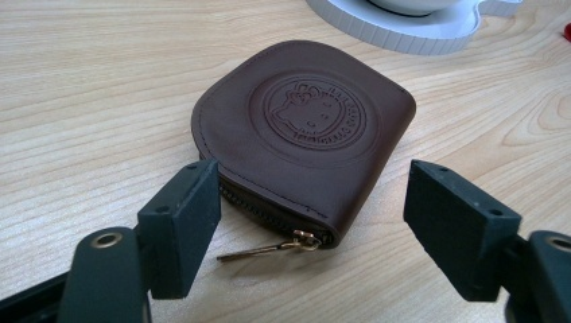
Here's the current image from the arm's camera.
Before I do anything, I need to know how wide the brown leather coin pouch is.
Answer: Somewhere near 9 cm.
